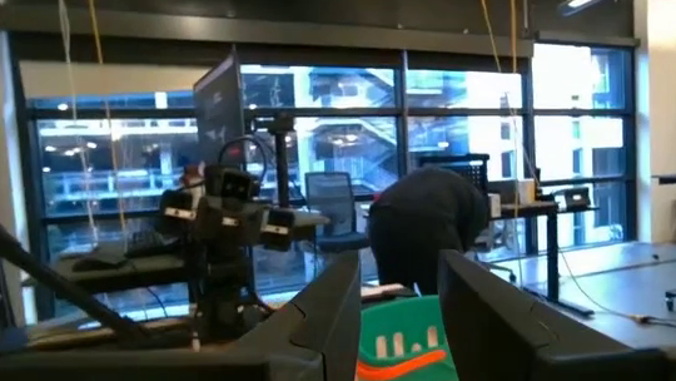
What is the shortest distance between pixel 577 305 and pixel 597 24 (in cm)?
337.2

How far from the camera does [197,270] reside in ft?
2.41

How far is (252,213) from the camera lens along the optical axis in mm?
575

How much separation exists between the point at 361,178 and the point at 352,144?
0.35 meters

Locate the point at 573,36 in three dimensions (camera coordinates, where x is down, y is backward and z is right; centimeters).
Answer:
(-175.5, -446.0, 269.6)

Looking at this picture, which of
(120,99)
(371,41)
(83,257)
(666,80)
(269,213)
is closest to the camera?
(269,213)

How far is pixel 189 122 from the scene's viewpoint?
12.243ft

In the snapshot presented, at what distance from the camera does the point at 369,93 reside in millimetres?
4144

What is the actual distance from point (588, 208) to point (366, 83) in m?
2.35

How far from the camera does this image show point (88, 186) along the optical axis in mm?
3609

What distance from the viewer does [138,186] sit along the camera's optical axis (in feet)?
12.04

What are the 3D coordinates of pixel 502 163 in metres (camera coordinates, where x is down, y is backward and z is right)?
(-0.301, -4.421, 1.842)

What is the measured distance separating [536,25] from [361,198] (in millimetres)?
2765

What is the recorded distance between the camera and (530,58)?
4.41 m

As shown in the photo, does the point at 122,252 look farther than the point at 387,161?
No

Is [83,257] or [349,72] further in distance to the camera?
[349,72]

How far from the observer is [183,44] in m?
3.72

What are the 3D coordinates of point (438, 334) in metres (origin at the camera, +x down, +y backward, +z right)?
(0.206, -0.571, 0.146)

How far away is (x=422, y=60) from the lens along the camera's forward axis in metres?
4.22

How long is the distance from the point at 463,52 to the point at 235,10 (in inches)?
90.70

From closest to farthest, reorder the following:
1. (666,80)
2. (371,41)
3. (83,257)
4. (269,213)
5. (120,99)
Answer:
(269,213) → (83,257) → (120,99) → (371,41) → (666,80)

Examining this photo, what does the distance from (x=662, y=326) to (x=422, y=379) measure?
10.321 feet

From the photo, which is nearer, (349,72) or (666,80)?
(349,72)
